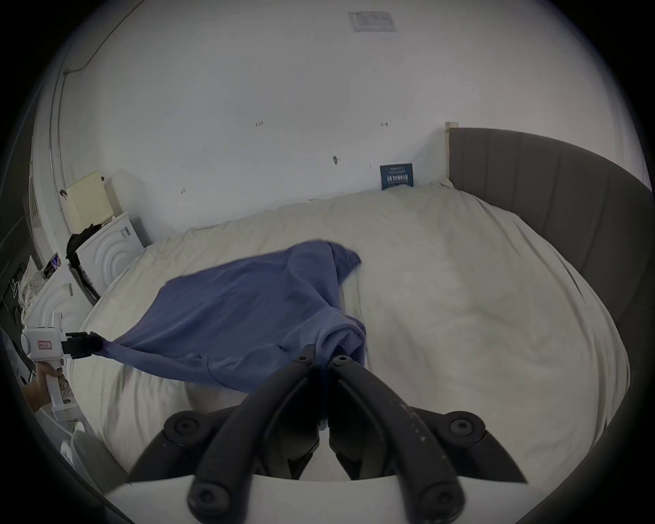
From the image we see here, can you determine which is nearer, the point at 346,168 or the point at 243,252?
the point at 243,252

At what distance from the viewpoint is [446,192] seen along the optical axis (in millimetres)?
686

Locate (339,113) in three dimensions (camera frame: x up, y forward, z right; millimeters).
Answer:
(713, 748, 54)

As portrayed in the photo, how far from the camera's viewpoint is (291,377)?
7.3cm

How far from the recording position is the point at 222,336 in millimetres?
294

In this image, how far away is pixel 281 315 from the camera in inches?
12.37

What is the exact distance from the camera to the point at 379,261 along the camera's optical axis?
0.406m

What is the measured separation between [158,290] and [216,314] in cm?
38.3

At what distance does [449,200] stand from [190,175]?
136.8 centimetres

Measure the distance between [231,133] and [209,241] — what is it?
0.586 meters

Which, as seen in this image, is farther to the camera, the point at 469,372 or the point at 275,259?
the point at 275,259

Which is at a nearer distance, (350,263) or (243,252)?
(350,263)

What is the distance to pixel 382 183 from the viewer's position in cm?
93.9

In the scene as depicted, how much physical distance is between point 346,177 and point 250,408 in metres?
1.016

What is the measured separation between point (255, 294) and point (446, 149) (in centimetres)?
106.7

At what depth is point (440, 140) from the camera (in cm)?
76.7

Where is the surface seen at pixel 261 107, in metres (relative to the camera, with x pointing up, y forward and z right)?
(0.772, 0.724, -0.332)

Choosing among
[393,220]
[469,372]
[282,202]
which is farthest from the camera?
[282,202]

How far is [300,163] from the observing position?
898mm

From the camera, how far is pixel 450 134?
0.664 meters

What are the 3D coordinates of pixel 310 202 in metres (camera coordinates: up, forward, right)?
(0.292, 0.914, -0.086)

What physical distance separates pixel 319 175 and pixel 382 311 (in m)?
0.832

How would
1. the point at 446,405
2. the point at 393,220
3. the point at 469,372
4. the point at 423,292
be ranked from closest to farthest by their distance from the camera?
the point at 446,405, the point at 469,372, the point at 423,292, the point at 393,220
